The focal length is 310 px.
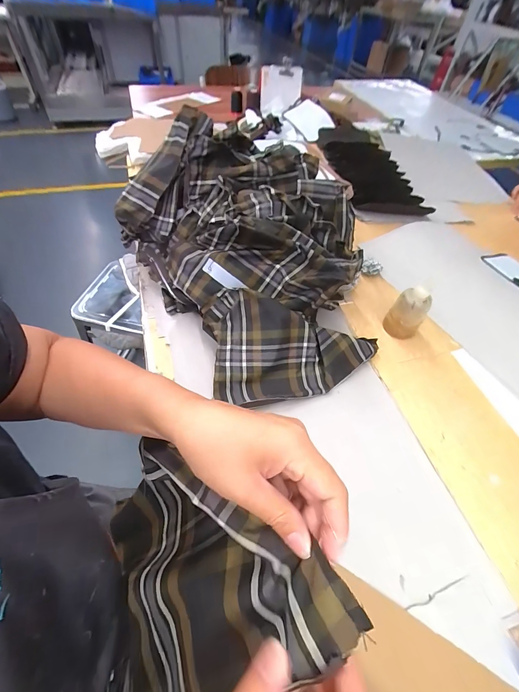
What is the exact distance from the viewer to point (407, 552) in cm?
41.0

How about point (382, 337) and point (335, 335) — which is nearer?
point (335, 335)

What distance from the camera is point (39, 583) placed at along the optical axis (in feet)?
0.71

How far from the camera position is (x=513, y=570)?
1.326ft

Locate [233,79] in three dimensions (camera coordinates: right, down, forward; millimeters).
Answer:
(-123, -1274, 1466)

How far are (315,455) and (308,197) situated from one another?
1.734 ft

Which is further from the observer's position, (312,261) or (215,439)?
(312,261)

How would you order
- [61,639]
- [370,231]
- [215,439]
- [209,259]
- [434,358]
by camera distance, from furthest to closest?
[370,231] → [434,358] → [209,259] → [61,639] → [215,439]

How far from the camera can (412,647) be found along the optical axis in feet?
1.14

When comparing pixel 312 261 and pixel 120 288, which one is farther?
pixel 120 288

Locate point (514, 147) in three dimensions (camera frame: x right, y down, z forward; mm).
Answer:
(1062, -826, 1277)

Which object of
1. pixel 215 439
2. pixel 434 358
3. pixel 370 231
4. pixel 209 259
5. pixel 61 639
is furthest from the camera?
pixel 370 231

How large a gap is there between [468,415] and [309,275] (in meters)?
0.37

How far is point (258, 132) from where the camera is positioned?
1.12 m

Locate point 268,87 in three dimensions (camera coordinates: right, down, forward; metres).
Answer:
(0.034, -0.956, 1.135)

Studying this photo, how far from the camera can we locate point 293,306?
22.19 inches

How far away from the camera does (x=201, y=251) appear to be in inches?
21.39

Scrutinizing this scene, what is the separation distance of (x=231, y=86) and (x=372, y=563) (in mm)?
1953

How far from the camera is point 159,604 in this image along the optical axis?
0.851 ft

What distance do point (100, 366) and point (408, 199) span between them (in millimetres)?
972

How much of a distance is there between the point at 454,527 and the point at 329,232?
1.691 feet

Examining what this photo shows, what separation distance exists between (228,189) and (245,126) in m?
0.76

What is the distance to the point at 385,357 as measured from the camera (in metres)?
0.60
